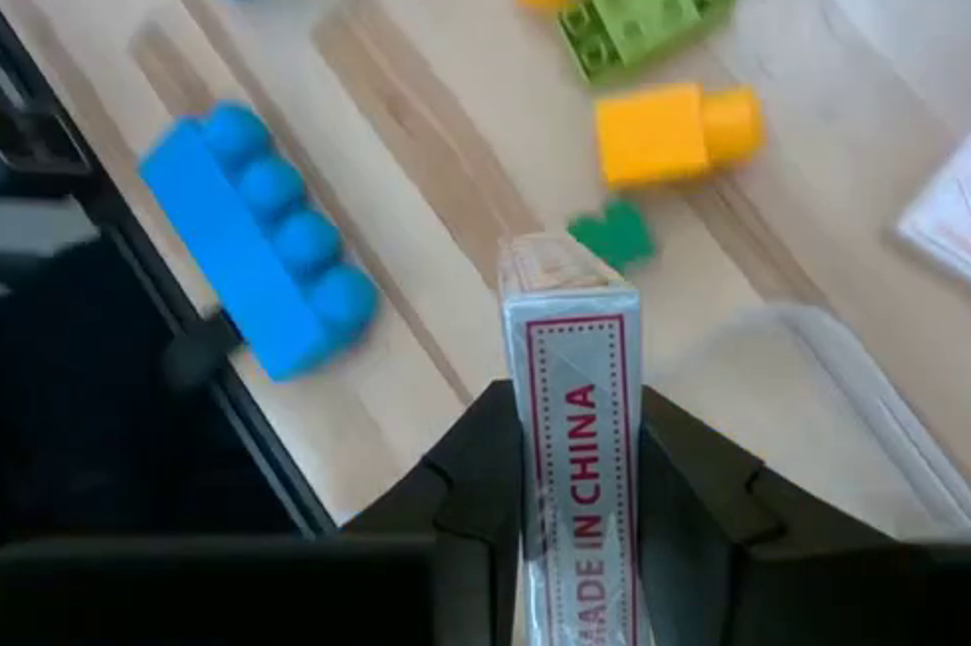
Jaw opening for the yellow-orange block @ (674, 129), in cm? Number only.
3.3
